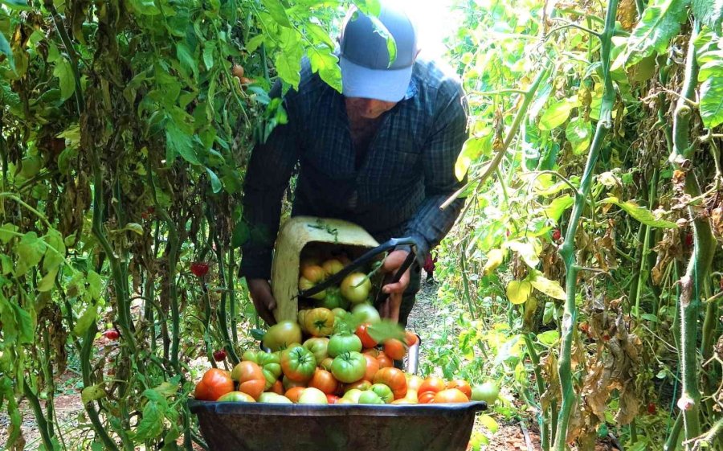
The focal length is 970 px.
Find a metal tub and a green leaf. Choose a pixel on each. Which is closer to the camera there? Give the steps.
Metal tub: pixel (336, 426), depth ≈ 202.3 cm
Green leaf: pixel (640, 213), depth ≈ 183.4 cm
Compare the depths: 183.4 < 202.3
Closer to the camera: green leaf
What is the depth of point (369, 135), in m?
2.734
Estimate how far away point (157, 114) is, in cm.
193.9
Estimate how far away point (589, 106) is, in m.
2.056
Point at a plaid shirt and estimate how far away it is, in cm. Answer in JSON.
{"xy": [377, 179], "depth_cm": 274.3}
